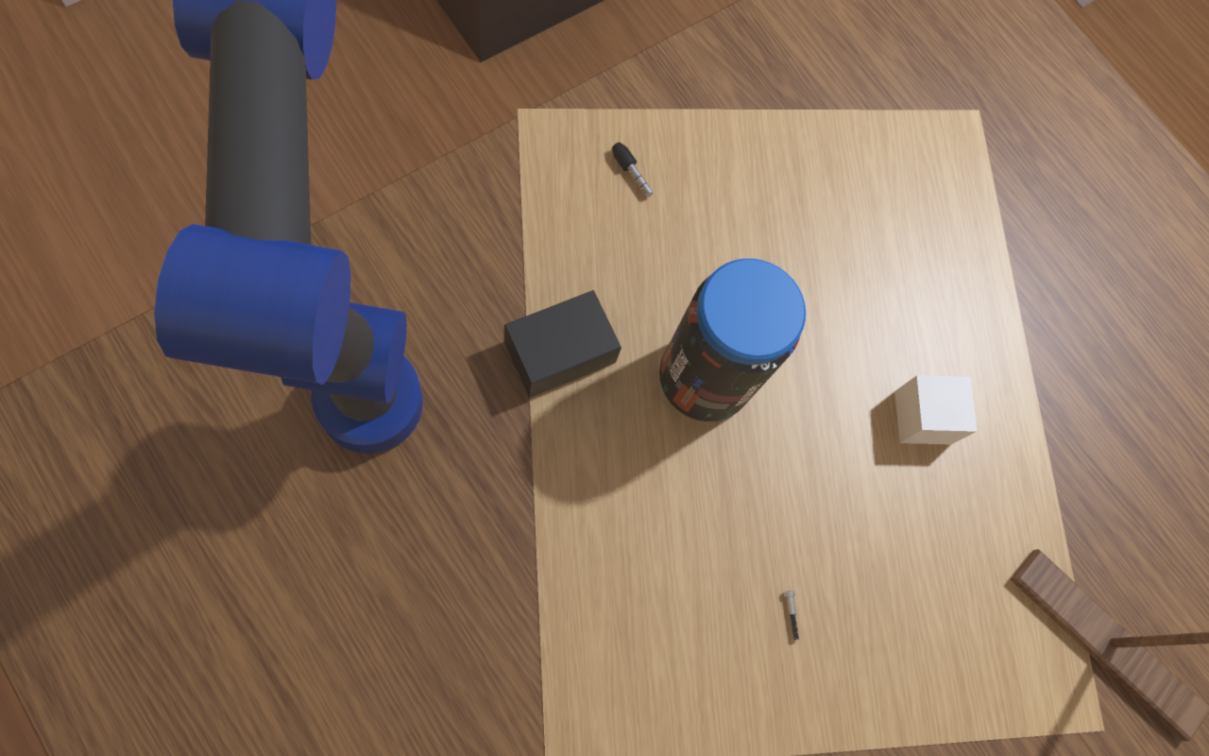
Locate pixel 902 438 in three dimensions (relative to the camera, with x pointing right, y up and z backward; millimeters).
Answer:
(225, -45, -726)

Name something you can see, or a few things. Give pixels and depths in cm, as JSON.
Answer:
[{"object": "bolt", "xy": [791, 612], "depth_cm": 67.9}, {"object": "box", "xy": [561, 343], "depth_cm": 68.7}]

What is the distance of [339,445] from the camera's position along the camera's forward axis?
687 millimetres

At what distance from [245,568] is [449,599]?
140 mm

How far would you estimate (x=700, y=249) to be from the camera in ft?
2.50

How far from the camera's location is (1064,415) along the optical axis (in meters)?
0.75

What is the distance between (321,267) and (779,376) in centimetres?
43.5

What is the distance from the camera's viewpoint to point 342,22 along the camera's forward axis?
1854 mm

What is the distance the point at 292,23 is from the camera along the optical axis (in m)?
0.45

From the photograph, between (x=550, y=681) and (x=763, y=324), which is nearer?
(x=763, y=324)

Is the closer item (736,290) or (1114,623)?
(736,290)

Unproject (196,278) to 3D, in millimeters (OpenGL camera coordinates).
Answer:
(-157, 38, -371)

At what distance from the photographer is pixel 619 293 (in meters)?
0.74

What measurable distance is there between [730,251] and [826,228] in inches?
3.32

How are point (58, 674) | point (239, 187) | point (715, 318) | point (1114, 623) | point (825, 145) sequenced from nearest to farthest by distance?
point (239, 187), point (715, 318), point (58, 674), point (1114, 623), point (825, 145)

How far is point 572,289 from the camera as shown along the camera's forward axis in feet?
2.43

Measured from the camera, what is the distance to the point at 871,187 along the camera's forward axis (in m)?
0.80

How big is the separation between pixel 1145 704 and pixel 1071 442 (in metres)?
0.19
